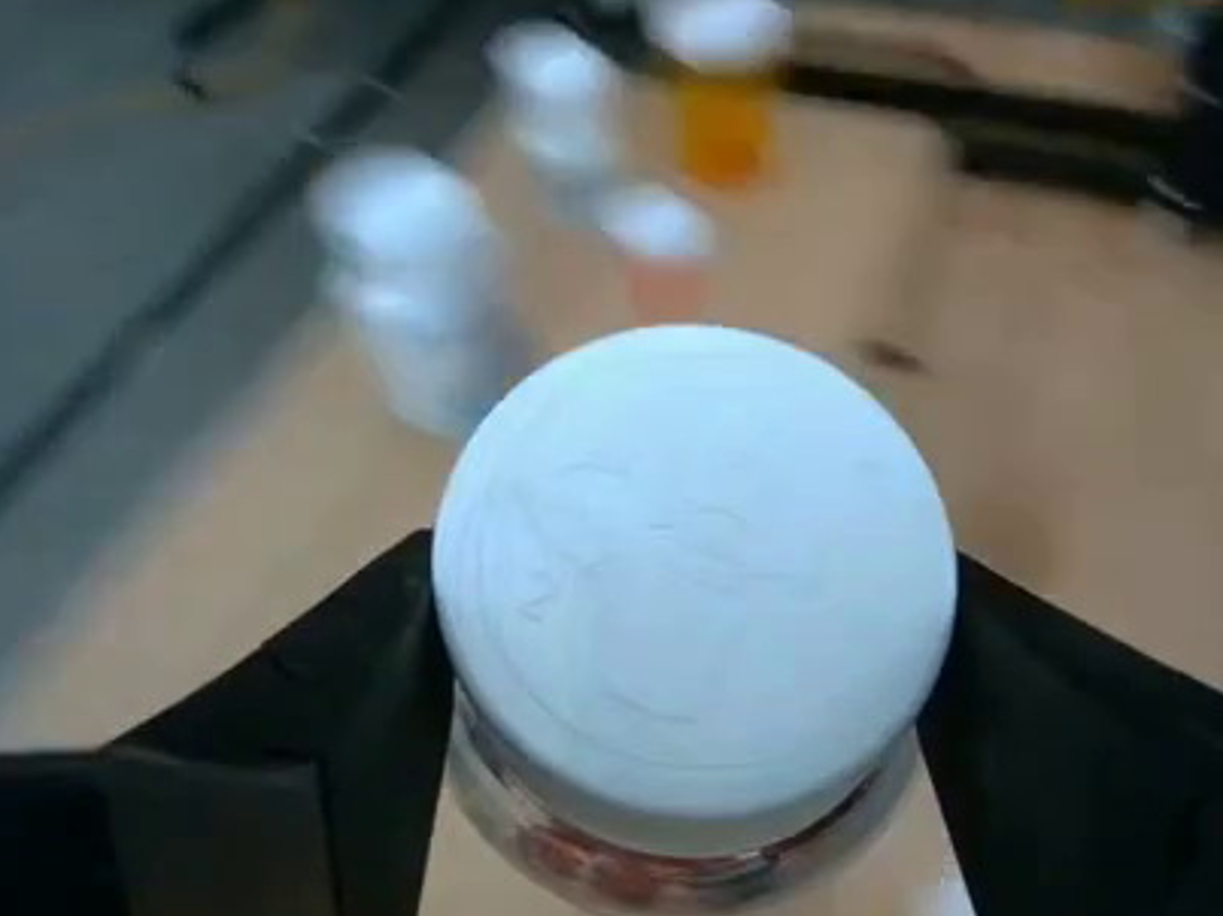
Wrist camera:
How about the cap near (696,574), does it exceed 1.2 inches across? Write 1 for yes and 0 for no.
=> 1
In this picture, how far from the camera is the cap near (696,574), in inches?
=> approx. 3.3 inches
